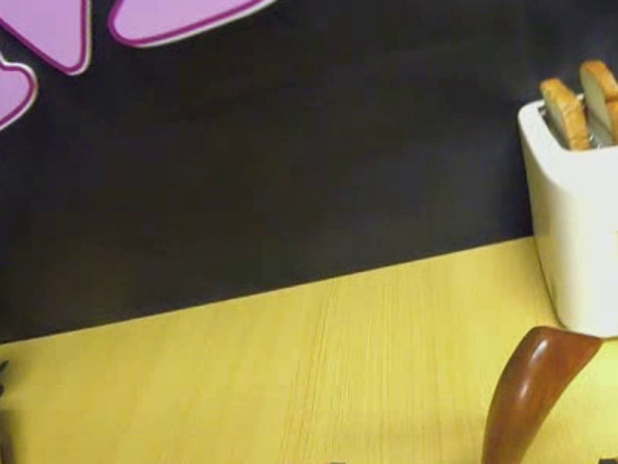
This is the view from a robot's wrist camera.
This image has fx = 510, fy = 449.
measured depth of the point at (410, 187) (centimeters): 48.8
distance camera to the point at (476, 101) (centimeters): 42.4
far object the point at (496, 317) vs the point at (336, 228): point at (336, 228)
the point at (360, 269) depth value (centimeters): 56.4
